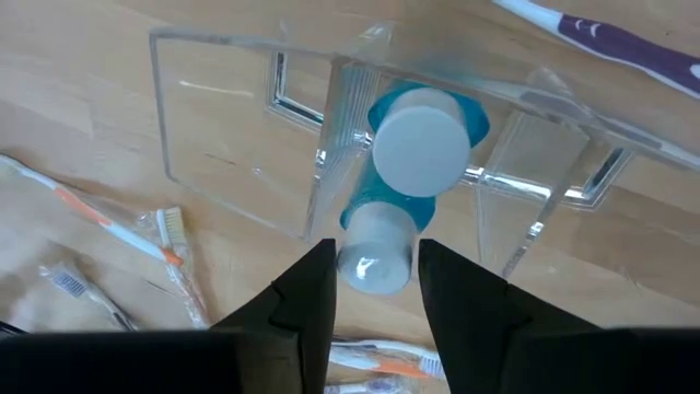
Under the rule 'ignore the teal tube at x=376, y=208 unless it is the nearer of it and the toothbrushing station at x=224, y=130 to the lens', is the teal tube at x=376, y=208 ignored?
no

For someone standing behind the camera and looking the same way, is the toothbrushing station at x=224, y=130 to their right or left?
left

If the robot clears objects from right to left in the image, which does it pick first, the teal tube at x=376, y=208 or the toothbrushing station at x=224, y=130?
the teal tube

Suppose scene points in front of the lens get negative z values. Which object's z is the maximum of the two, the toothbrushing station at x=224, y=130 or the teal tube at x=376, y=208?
the teal tube

